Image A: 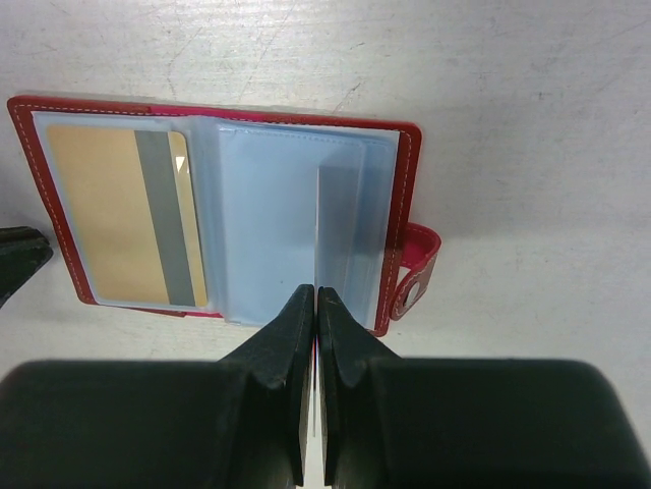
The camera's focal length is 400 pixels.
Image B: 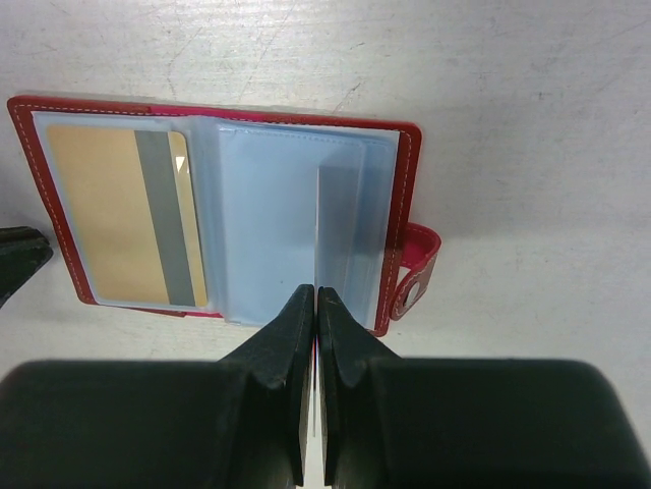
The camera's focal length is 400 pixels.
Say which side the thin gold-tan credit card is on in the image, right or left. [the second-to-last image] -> left
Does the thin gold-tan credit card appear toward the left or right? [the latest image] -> left
